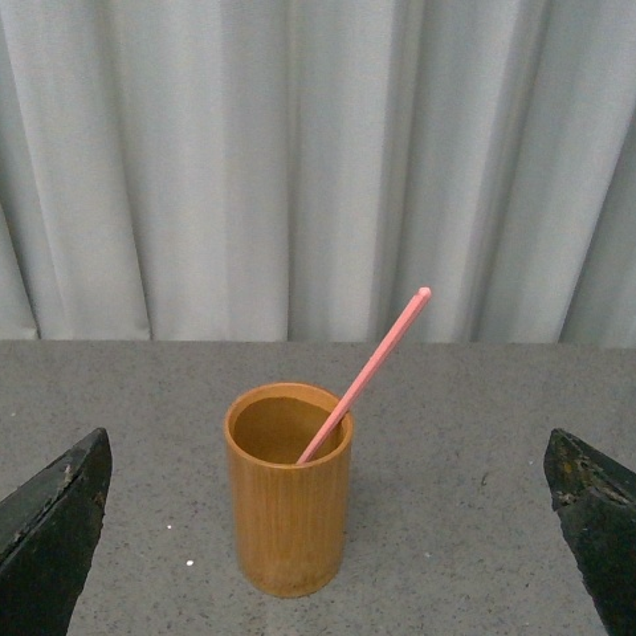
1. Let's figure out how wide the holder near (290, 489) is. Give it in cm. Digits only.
7.4
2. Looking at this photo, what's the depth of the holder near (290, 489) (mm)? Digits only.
312
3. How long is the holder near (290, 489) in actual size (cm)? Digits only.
14.9
